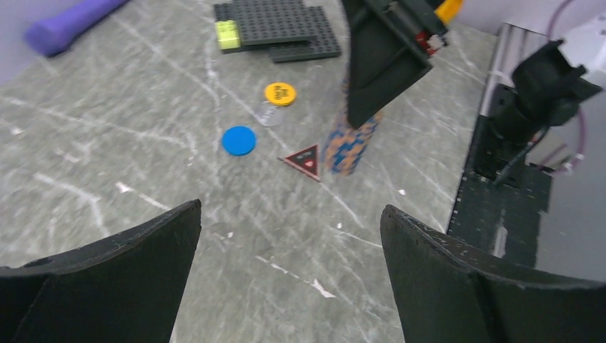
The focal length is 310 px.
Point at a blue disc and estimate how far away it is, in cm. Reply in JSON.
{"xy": [239, 141], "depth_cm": 45.9}
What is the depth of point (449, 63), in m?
0.572
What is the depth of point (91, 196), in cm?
40.8
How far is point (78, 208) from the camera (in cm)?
40.0
